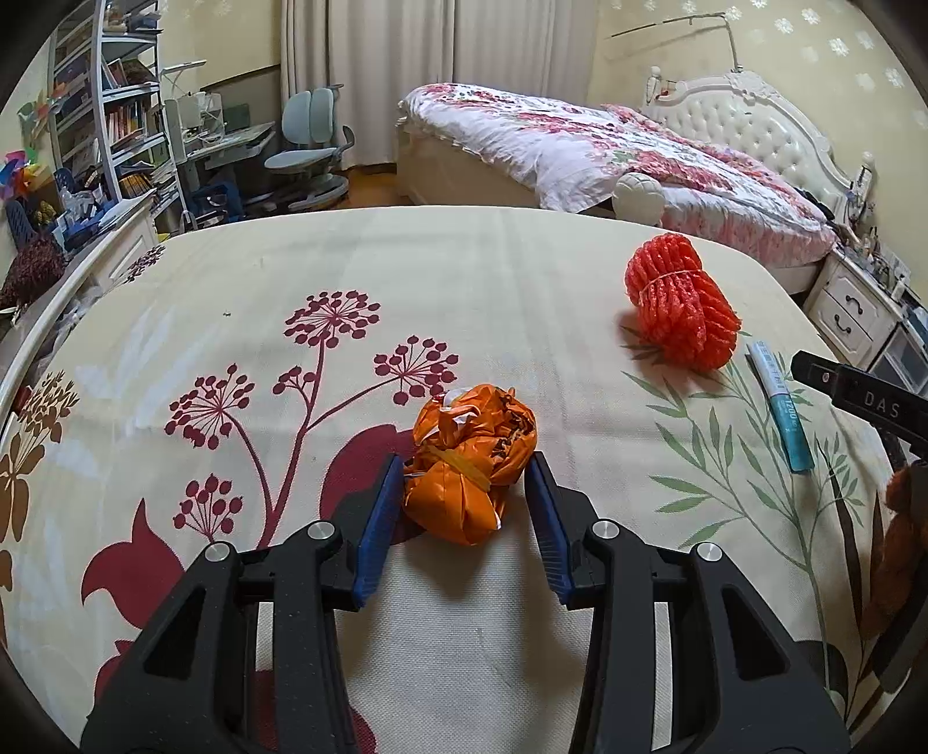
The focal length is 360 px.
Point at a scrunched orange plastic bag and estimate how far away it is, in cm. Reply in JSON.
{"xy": [475, 441], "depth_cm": 10.8}
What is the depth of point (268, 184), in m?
2.079
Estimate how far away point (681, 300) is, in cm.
15.7
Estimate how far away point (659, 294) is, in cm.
16.5
